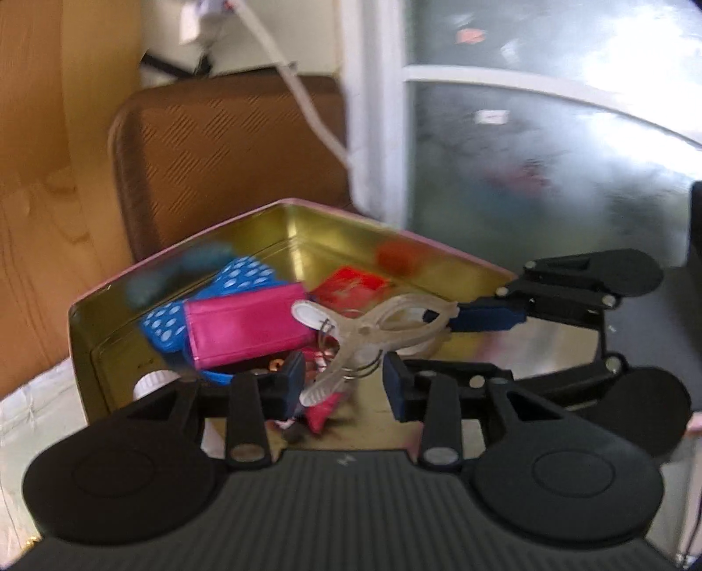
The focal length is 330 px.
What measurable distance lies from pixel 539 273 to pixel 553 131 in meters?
0.30

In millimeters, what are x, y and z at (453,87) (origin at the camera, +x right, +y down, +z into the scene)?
(158, -279, 387)

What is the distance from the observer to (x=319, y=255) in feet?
1.38

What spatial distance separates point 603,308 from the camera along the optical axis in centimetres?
11.7

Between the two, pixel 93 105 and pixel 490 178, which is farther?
pixel 490 178

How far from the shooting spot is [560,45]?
0.26m

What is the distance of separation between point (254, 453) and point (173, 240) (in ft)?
1.14

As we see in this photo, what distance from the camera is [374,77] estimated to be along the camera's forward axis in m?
0.44

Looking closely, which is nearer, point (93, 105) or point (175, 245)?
point (93, 105)

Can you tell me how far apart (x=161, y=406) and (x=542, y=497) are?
9.4cm

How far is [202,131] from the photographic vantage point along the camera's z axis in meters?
0.32

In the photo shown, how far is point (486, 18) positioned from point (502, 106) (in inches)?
5.18

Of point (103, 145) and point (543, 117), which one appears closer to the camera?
point (103, 145)

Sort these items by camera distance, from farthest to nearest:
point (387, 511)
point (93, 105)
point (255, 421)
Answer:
point (93, 105), point (255, 421), point (387, 511)

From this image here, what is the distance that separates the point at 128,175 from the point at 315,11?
1.239 feet

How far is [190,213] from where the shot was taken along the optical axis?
0.35 metres

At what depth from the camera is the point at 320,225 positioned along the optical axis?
1.318 ft

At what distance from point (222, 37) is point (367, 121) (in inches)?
10.85

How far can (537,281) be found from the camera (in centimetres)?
16.2

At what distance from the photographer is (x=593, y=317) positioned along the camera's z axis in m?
0.12

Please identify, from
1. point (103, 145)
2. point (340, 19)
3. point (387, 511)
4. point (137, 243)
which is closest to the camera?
point (387, 511)

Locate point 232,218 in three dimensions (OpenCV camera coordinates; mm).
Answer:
(-141, -83, 397)

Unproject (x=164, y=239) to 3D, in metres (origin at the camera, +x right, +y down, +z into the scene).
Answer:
(-0.204, -0.051, 0.335)
